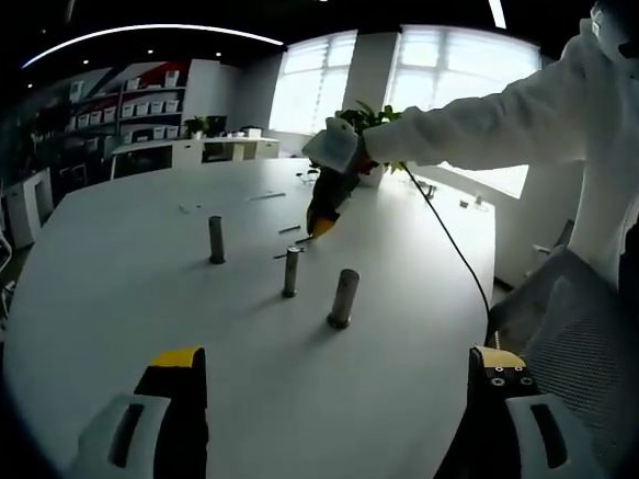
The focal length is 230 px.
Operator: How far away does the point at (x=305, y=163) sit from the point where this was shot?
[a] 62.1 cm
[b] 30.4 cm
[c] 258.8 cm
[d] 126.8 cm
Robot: [d]
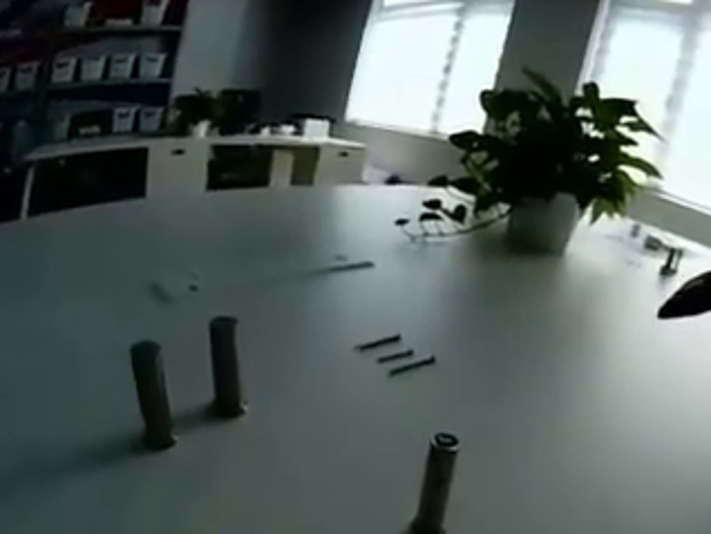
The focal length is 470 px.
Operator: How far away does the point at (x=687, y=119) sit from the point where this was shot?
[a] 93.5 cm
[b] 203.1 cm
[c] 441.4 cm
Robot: [b]
